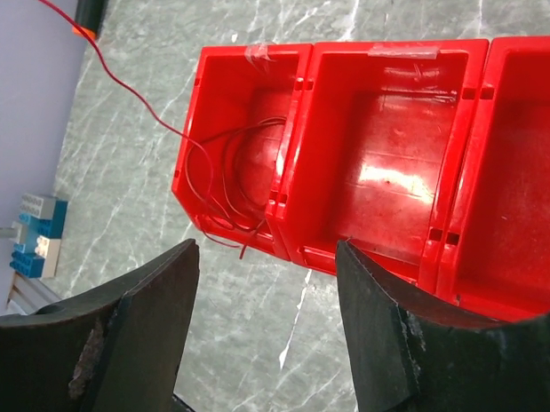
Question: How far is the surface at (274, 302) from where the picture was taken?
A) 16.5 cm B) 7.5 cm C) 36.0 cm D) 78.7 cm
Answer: C

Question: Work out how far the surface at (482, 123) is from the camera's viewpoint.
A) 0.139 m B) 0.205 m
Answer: B

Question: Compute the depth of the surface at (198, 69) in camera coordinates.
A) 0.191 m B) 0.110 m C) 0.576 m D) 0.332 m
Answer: D

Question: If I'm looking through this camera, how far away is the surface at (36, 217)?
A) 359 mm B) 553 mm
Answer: B

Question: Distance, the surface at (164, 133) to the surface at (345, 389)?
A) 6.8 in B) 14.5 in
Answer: B

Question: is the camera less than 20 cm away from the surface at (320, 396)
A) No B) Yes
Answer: A

